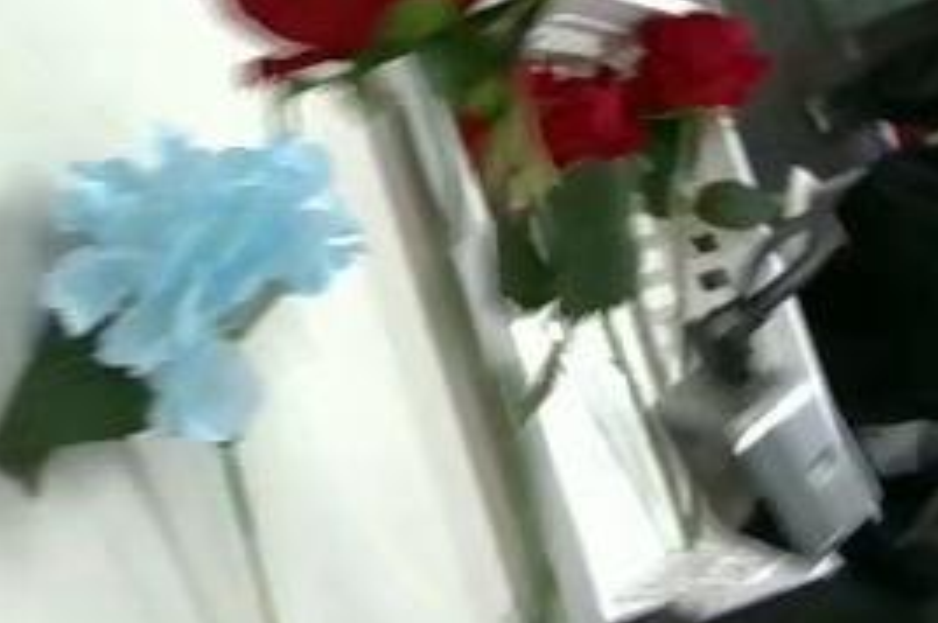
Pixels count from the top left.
Q1. Would you need to add to the deep red rose seen at column 673, row 64's x-coordinate to reach the centre's x?
A1. no

Q2. If the camera pans right, will the blue flower seen at column 169, row 274 drift toward the middle of the frame?
A2. no

Q3. In the camera's view, should the gripper head right or left to get from the blue flower seen at column 169, row 274 to the deep red rose seen at column 673, row 64?
A3. right

Q4. A scanner reads this picture one horizontal line at a time, beginning with the bottom line. Which of the blue flower seen at column 169, row 274 or the deep red rose seen at column 673, row 64 does it reach first?
A4. the blue flower

Q5. If two balls were rolled at equal speed straight from the camera, one to the deep red rose seen at column 673, row 64 and one to the blue flower seen at column 169, row 274, which object would be hit first, the deep red rose seen at column 673, row 64 or the blue flower seen at column 169, row 274?
A5. the blue flower

Q6. In a depth map where nearer surfaces are rendered brighter, which of the deep red rose seen at column 673, row 64 or the blue flower seen at column 169, row 274 would appear darker?
A6. the deep red rose

